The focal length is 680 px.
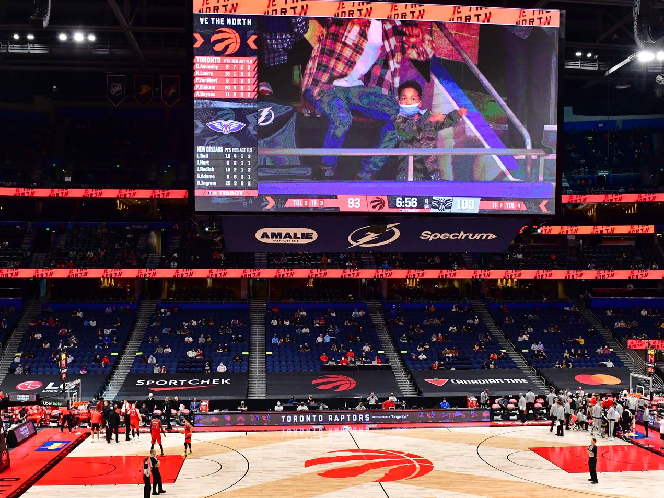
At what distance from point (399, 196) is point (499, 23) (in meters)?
4.73

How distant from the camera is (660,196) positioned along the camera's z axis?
42717 millimetres

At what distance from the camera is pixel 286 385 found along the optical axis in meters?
34.3

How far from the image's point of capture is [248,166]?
1487 centimetres

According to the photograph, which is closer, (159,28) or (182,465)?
(182,465)

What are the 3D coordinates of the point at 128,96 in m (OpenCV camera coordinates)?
(-11.89, -8.90, 39.94)

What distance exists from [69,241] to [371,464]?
97.3ft

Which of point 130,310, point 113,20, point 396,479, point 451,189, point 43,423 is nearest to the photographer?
point 451,189

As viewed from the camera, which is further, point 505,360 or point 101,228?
point 101,228

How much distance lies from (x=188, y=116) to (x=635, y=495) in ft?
123

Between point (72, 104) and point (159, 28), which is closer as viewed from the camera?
point (159, 28)

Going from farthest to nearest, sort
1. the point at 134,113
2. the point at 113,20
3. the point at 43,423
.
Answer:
the point at 134,113 → the point at 113,20 → the point at 43,423

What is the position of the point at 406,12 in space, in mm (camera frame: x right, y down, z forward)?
(1692, -5359, 15590)

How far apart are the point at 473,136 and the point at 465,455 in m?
12.2

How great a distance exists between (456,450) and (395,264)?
66.5 ft

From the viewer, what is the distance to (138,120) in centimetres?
5011

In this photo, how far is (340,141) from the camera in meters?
15.1

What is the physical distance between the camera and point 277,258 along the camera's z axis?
1728 inches

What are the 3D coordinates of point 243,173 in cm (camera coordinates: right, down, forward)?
(-192, -163, 1483)

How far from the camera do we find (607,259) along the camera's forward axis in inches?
1804

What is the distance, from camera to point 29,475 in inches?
805

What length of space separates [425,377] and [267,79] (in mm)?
23610

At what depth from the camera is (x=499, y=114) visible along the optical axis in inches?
616
